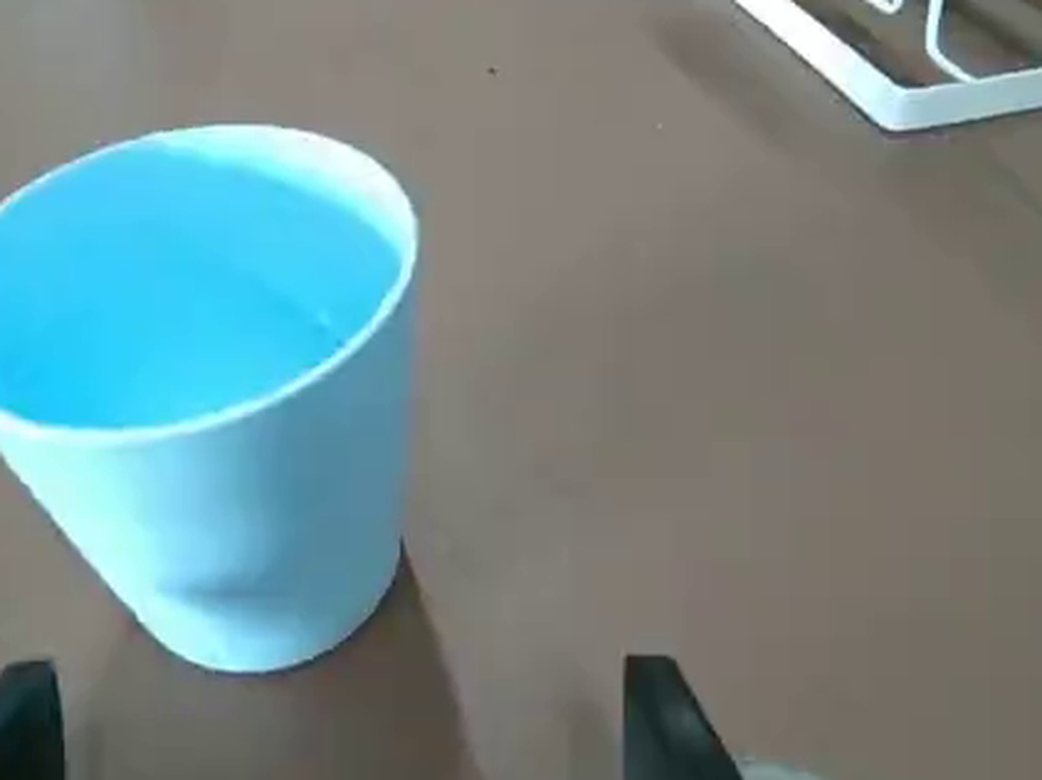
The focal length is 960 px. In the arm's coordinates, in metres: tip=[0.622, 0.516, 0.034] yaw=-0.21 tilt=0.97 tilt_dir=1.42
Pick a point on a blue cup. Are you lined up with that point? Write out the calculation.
Blue cup: at (166, 327)
Going straight down, the gripper lands at: (369, 742)
Offset right in the image ≈ -0.038 m
Offset up in the image ≈ 0.065 m
Image right, in the arm's axes = (cos(yaw), sin(yaw)) = (cos(-0.21), sin(-0.21)) = (0.978, -0.208)
Image up, in the arm's axes = (-sin(yaw), cos(yaw)) = (0.208, 0.978)
Move = offset right * image right + offset up * image up = -0.038 * (0.978, -0.208) + 0.065 * (0.208, 0.978) = (-0.024, 0.071) m
Target = tip + move = (0.622, 0.516) + (-0.024, 0.071) = (0.598, 0.587) m
Distance to move = sqrt((-0.024)^2 + 0.071^2) = 0.075 m
Lined up (within 0.02 m)? 0.075 >= 0.02, so no
